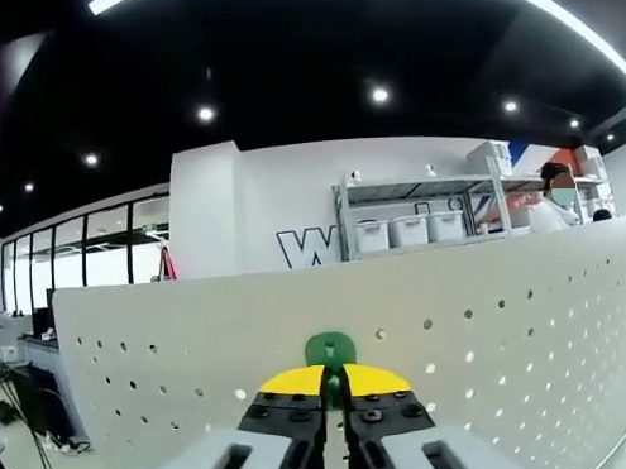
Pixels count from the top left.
Question: Which of the spot at (380, 42) and the spot at (247, 340) is at the greater distance from the camera?
1) the spot at (380, 42)
2) the spot at (247, 340)
Answer: 1

Question: Looking at this photo, what's the depth of the white perforated mounting plate located at (487, 348)?
1) 6.2 cm
2) 1.6 cm
3) 3.2 cm
4) 12.1 cm
Answer: 4

Question: Which one is farther, camera-wise: the green hook assembly located at (330, 349) or the spot at (371, 142)?
1) the spot at (371, 142)
2) the green hook assembly located at (330, 349)
Answer: 1

Question: Please report the distance between the lens and the spot at (473, 266).
1) 2.0 cm
2) 12.9 cm
3) 6.9 cm
4) 3.7 cm
Answer: 2

Question: Estimate the distance from the camera to the spot at (299, 339).
1) 12.5 cm
2) 18.8 cm
Answer: 1

